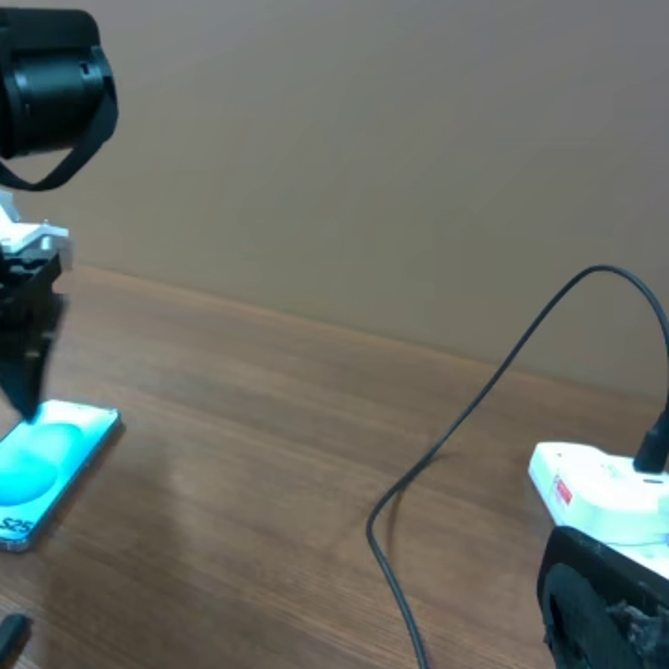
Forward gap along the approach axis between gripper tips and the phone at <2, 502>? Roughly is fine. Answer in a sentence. Depth-wise, along the approach, the phone at <2, 502> lies in front of the fingers by 22 centimeters.
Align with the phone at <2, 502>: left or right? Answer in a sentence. Compared with the jaws, the phone at <2, 502> is off to the left.
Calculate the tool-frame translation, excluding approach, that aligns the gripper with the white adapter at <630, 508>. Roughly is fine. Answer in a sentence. To line the gripper up with the white adapter at <630, 508> in its own frame, it should move 21 centimeters to the right and 15 centimeters down.
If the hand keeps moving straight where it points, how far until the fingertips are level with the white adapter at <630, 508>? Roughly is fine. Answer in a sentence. Counting only the direction the gripper points, the white adapter at <630, 508> is ahead of the jaw tips by 19 centimeters.
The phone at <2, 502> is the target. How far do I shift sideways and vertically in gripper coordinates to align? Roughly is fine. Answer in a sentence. The sideways and vertical offset from the gripper's axis to the phone at <2, 502> is 15 centimeters to the left and 17 centimeters down.
